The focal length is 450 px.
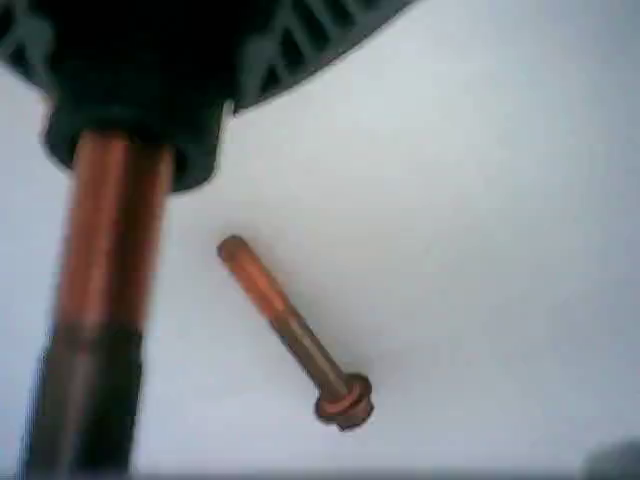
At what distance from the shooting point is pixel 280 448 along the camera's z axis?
22.3cm

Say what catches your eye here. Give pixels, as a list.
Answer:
- black sleeve (131, 131)

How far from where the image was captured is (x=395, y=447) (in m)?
0.228

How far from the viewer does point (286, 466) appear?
21.9 cm

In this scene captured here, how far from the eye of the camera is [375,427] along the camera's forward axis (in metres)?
0.231

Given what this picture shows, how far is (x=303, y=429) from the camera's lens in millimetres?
228

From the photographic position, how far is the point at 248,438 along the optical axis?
0.223m

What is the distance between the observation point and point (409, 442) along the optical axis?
0.753 feet

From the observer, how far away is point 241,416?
227mm
